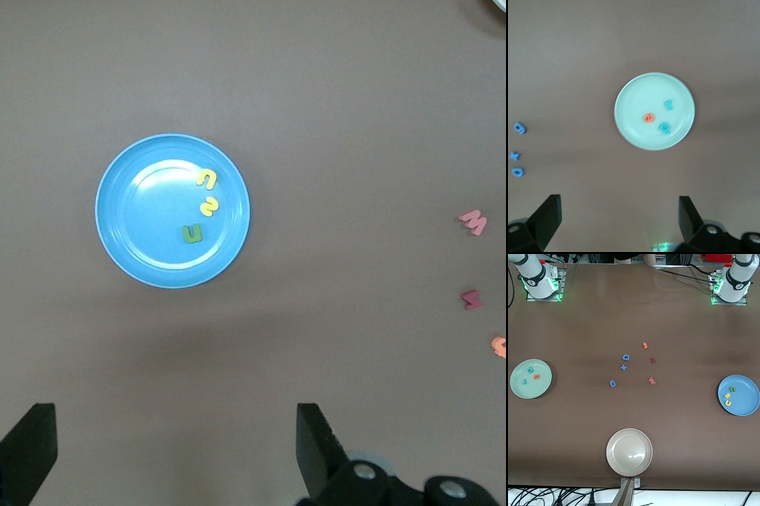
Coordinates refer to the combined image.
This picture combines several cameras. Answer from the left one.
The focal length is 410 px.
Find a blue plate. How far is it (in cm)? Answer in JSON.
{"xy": [148, 212], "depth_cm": 54.0}
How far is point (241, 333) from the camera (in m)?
0.574
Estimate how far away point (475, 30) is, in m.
0.518
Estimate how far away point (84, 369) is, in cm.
57.9
